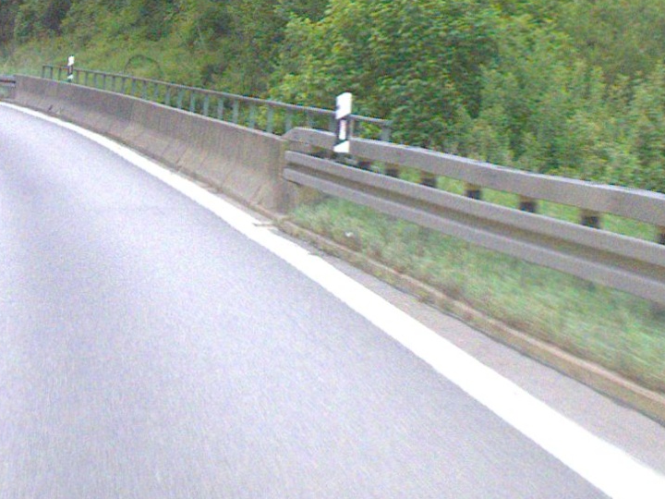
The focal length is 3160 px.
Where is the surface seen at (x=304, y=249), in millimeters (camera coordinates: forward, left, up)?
(27932, 251, 6)

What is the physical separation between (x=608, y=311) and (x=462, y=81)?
47936 mm

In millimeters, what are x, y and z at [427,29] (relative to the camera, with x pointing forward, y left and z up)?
(66227, -1979, 4576)

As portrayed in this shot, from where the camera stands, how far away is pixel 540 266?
21297mm

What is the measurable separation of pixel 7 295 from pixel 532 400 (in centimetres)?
734

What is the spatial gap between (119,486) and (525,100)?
5299cm

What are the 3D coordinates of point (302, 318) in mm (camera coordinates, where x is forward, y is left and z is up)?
(20674, 196, -448)

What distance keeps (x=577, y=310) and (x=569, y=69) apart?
47.2 meters

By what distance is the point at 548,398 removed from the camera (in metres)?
15.9

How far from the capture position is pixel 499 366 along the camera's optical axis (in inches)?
693

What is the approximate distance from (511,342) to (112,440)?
546 cm

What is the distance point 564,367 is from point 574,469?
15.4 ft

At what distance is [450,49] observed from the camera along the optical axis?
66277 mm

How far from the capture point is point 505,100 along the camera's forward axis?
67309 mm

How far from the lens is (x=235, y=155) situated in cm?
4416

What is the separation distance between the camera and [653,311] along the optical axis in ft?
59.0

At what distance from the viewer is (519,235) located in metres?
21.2

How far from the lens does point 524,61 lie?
66765 millimetres
